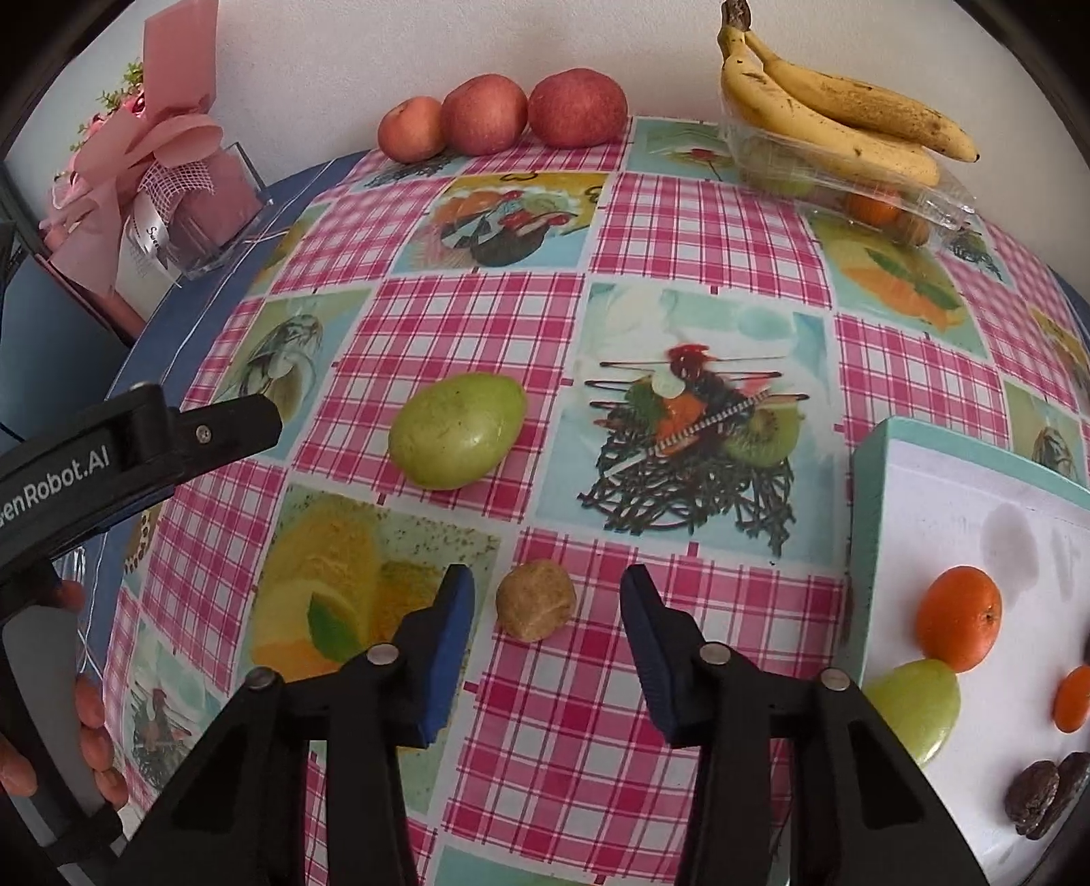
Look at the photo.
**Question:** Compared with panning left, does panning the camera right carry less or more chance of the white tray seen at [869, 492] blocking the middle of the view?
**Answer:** more

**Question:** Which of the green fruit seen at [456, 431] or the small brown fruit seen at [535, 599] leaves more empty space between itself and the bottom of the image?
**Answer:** the green fruit

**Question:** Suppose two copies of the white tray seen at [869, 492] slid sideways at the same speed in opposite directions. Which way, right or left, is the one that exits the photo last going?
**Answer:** left

